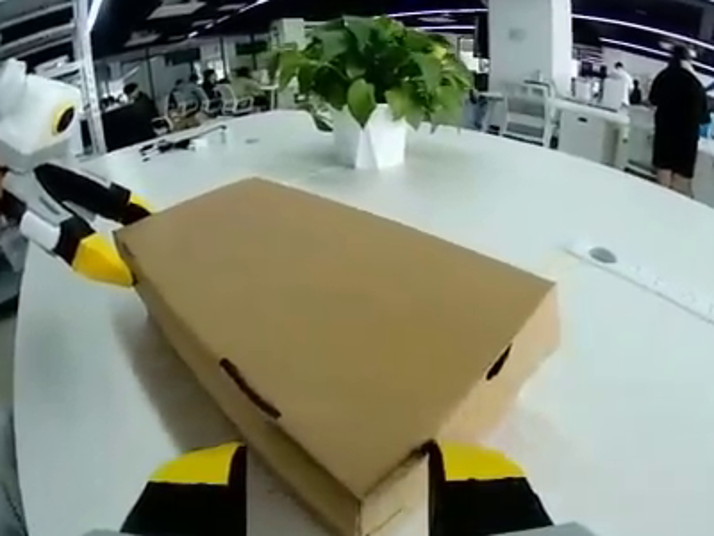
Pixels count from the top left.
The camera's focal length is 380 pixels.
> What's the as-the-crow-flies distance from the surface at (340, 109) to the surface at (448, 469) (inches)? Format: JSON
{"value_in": 25.3}
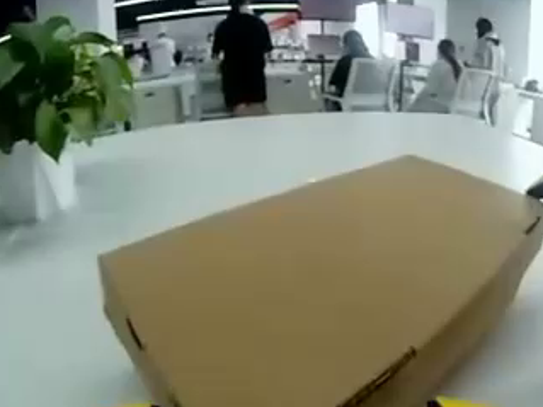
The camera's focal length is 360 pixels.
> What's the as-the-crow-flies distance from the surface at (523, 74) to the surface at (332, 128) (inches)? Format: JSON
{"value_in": 204.7}
